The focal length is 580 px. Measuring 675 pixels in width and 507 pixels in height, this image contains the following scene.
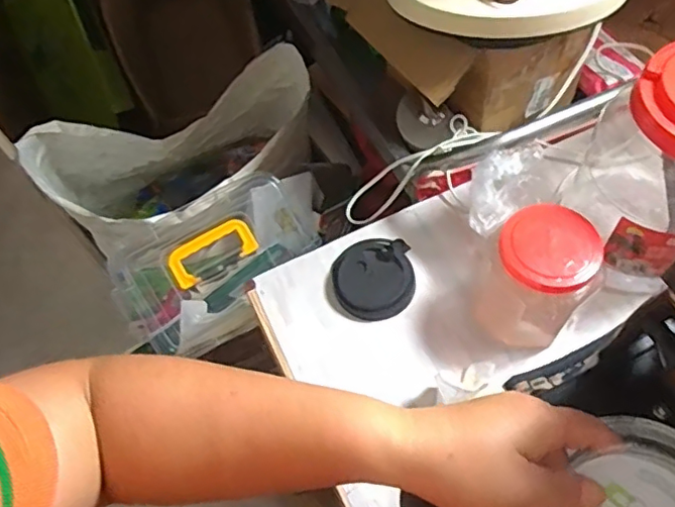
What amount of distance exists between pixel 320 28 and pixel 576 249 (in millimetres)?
683

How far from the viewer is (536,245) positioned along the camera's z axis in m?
0.531

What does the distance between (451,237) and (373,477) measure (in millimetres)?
399

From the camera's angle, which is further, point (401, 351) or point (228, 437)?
point (401, 351)

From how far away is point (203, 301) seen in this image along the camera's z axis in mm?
844

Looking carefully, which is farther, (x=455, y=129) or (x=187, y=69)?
(x=187, y=69)

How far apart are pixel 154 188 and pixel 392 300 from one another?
29.17 inches

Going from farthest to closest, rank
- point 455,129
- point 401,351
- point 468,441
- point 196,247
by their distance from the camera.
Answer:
1. point 196,247
2. point 455,129
3. point 401,351
4. point 468,441

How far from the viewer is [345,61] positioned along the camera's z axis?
105.3cm

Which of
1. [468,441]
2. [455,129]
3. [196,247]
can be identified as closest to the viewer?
[468,441]

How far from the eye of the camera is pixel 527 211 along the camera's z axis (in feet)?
1.797

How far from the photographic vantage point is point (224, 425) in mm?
325

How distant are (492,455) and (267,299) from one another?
0.392m

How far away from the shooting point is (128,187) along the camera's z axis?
1134mm

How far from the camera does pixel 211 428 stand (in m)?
0.328

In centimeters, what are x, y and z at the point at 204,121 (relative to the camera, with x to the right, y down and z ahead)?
(-20.9, -20.7, 90.9)

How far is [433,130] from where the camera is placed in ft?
2.391

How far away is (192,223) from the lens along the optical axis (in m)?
0.824

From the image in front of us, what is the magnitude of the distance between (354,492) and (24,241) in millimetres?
1488

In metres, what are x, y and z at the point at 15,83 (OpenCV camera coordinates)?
(-0.619, -0.327, 1.113)

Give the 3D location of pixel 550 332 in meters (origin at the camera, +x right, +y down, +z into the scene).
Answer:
(0.212, 0.079, 0.576)

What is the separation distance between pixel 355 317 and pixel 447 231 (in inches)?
6.01

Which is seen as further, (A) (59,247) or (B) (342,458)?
(A) (59,247)
